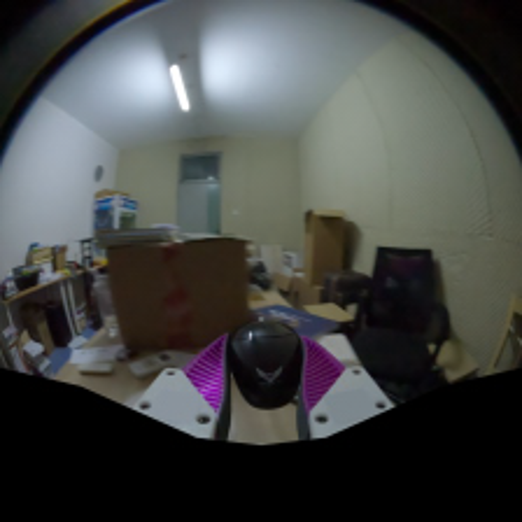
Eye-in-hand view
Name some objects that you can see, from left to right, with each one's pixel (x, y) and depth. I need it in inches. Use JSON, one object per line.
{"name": "white power strip", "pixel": [147, 367], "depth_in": 15.8}
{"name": "brown cardboard box", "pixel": [192, 294], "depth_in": 20.9}
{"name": "door", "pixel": [199, 199], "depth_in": 146.6}
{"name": "brown cardboard box", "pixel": [283, 283], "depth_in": 114.1}
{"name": "brown cardboard box", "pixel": [304, 294], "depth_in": 93.5}
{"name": "blue folder", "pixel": [306, 325], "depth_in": 25.3}
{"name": "brown cardboard box", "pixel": [325, 229], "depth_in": 83.0}
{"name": "black suitcase", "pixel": [346, 287], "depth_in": 68.1}
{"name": "black office chair", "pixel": [404, 332], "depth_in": 39.8}

